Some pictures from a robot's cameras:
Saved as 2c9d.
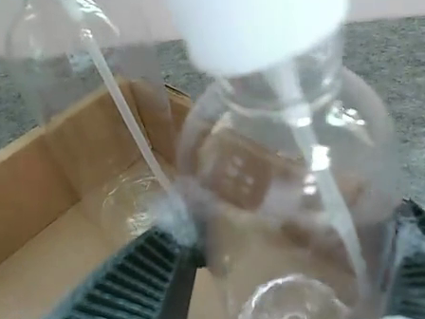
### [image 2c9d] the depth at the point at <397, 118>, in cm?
roughly 19.0cm

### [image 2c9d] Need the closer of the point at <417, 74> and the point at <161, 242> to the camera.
the point at <161, 242>

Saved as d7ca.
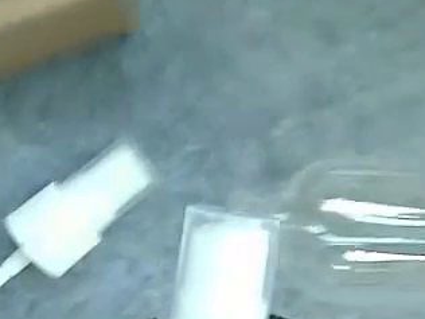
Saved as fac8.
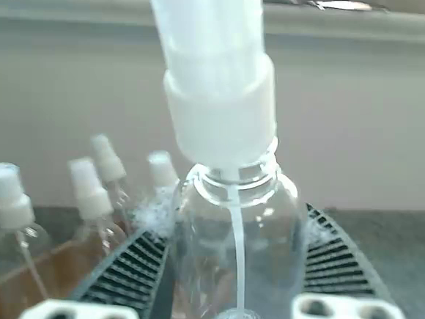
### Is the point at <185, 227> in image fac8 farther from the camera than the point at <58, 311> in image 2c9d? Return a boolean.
true

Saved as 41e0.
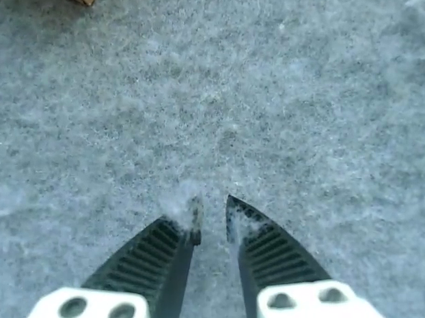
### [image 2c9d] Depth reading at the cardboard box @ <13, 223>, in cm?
roughly 17.6cm

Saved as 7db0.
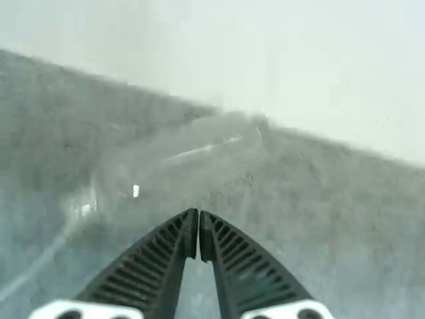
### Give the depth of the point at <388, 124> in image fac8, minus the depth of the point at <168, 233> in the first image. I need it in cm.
34.9cm

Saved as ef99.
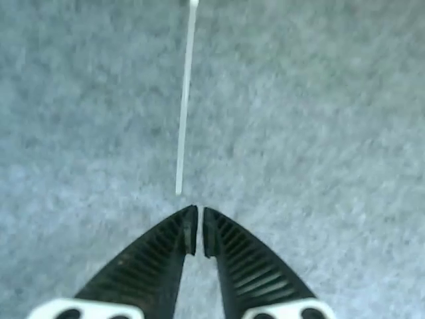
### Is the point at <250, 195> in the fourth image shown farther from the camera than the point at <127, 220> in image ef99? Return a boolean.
false

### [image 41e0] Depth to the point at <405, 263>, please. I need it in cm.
roughly 12.5cm

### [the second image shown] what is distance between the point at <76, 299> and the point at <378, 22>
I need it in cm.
roughly 12.3cm

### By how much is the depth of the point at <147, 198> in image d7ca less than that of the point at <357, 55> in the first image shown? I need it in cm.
4.1cm

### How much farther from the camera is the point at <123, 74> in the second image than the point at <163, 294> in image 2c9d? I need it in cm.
8.9cm

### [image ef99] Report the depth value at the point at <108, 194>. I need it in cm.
roughly 15.1cm

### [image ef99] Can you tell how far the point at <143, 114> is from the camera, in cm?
roughly 14.9cm

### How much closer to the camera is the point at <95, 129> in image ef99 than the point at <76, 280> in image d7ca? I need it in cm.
3.4cm

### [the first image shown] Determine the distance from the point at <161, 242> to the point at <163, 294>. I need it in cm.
roughly 1.5cm

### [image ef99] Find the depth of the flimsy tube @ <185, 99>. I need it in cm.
roughly 15.0cm

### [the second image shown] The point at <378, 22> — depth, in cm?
roughly 18.5cm

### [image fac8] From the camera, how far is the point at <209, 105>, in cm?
roughly 7.9cm

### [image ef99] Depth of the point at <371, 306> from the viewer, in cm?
roughly 16.4cm

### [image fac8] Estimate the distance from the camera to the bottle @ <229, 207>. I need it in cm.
roughly 9.9cm

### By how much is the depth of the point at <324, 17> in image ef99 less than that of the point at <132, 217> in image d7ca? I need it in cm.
3.4cm

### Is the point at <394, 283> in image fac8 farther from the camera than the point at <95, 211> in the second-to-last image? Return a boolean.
true

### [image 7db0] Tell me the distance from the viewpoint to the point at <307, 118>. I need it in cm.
roughly 22.6cm

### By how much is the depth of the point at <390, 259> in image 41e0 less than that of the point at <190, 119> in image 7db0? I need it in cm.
9.5cm

